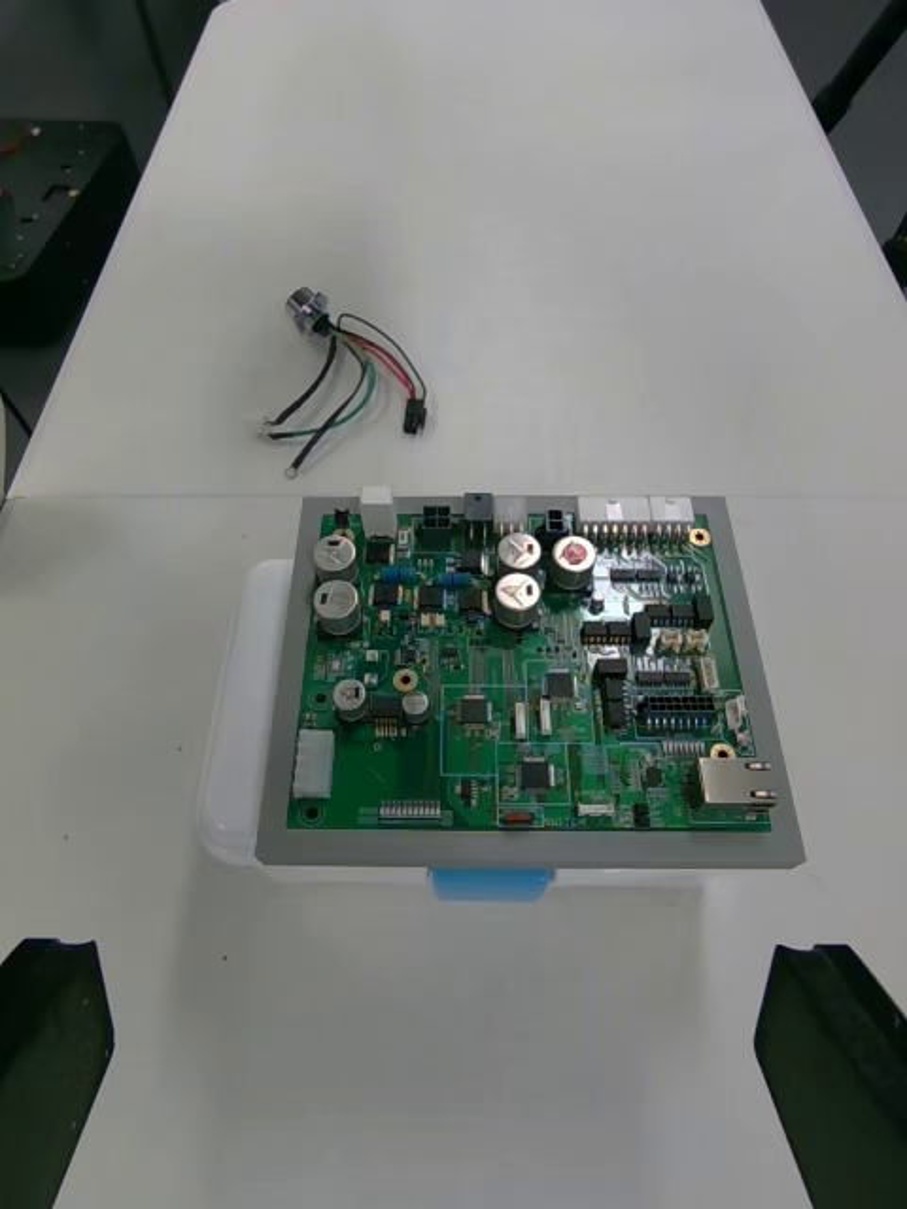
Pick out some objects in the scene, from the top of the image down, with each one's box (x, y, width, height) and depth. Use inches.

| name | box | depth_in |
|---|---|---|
| connector with colored wires | [261, 289, 166, 189] | 23.8 |
| gray rectangular tray | [257, 497, 548, 372] | 10.3 |
| green circuit board | [287, 508, 484, 323] | 11.2 |

